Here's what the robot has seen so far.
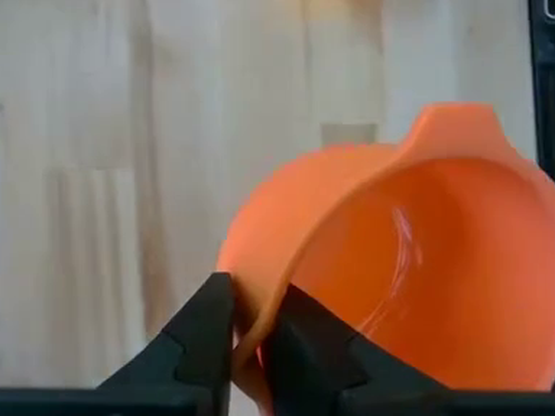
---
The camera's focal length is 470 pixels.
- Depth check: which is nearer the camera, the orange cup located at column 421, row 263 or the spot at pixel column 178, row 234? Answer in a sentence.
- Looking at the orange cup located at column 421, row 263 and the spot at pixel column 178, row 234, the camera sits closer to the orange cup located at column 421, row 263.
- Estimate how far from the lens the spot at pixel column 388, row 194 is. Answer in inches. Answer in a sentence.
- The range from the camera to the spot at pixel column 388, row 194 is 5.5 in.
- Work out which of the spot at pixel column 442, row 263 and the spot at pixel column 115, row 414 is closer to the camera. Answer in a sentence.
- The nearer to the camera, of the spot at pixel column 442, row 263 and the spot at pixel column 115, row 414, is the spot at pixel column 115, row 414.
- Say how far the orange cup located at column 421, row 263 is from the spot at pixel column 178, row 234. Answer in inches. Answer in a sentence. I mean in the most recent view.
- Between the orange cup located at column 421, row 263 and the spot at pixel column 178, row 234, the distance is 4.5 in.
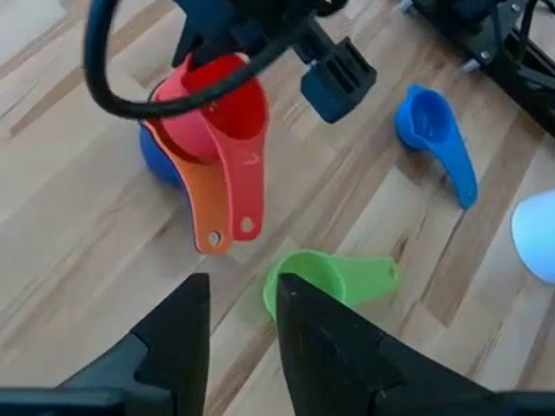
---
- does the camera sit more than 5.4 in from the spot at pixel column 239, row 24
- yes
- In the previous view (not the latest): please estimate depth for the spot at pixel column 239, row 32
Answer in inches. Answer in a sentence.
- The camera's distance to the spot at pixel column 239, row 32 comes out to 9.1 in.
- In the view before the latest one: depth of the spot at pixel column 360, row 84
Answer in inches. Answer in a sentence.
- The distance from the camera to the spot at pixel column 360, row 84 is 10.1 in.
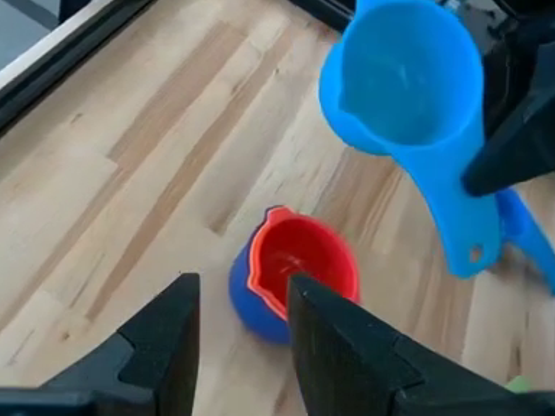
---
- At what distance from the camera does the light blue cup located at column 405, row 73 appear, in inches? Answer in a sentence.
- In this image, the depth of the light blue cup located at column 405, row 73 is roughly 9.2 in.
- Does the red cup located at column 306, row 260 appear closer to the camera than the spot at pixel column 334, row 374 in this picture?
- no
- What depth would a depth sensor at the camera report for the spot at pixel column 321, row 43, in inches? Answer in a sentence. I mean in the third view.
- Relative to the camera, the spot at pixel column 321, row 43 sits at a depth of 22.0 in.
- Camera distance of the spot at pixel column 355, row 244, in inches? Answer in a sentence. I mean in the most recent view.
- The z-distance from the camera to the spot at pixel column 355, row 244 is 16.9 in.
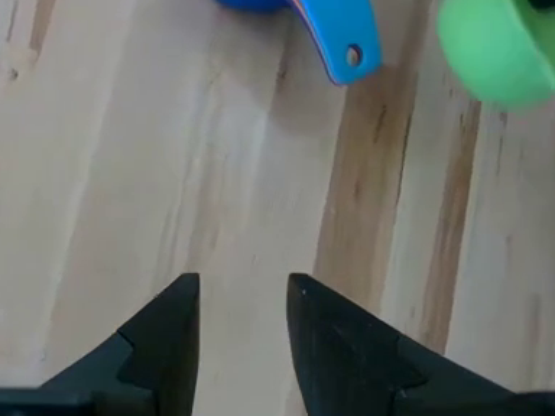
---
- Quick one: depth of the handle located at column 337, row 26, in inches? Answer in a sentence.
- The range from the camera to the handle located at column 337, row 26 is 9.2 in.
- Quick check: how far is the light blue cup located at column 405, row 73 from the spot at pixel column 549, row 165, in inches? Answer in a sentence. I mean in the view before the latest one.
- Taking depth into account, the light blue cup located at column 405, row 73 and the spot at pixel column 549, row 165 are 3.0 in apart.
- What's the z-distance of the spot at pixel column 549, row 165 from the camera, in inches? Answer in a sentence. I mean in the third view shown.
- The camera's distance to the spot at pixel column 549, row 165 comes out to 9.1 in.
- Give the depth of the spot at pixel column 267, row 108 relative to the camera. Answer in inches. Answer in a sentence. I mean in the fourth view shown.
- The camera's distance to the spot at pixel column 267, row 108 comes out to 11.0 in.
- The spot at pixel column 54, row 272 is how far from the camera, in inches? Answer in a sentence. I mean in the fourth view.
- In camera coordinates, the spot at pixel column 54, row 272 has a depth of 9.3 in.
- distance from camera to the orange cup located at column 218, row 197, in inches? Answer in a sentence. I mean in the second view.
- Seen from the camera, the orange cup located at column 218, row 197 lies at a depth of 13.5 in.
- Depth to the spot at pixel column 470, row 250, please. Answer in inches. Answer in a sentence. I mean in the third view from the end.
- From the look of it, the spot at pixel column 470, row 250 is 20.2 in from the camera.
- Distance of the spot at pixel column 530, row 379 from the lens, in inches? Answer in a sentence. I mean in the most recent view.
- Measured from the camera, the spot at pixel column 530, row 379 is 11.9 in away.
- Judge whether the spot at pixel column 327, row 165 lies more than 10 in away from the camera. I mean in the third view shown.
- yes
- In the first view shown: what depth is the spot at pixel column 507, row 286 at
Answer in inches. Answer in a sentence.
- The spot at pixel column 507, row 286 has a depth from the camera of 4.9 in.
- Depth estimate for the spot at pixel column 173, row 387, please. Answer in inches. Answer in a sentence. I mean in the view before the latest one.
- From the look of it, the spot at pixel column 173, row 387 is 2.7 in from the camera.
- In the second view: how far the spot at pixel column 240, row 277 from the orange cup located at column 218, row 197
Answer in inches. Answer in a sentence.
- The actual distance between the spot at pixel column 240, row 277 and the orange cup located at column 218, row 197 is close to 3.4 in.
